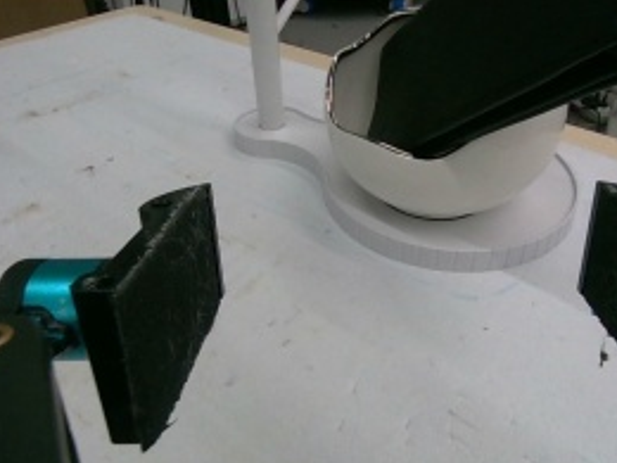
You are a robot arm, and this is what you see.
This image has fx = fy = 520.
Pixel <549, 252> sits 28.9 centimeters from the camera.
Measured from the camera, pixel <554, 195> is 31.1 centimeters away.
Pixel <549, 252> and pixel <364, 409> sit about 15.2 centimeters from each other.
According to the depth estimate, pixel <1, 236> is 33.1 centimeters from the camera.
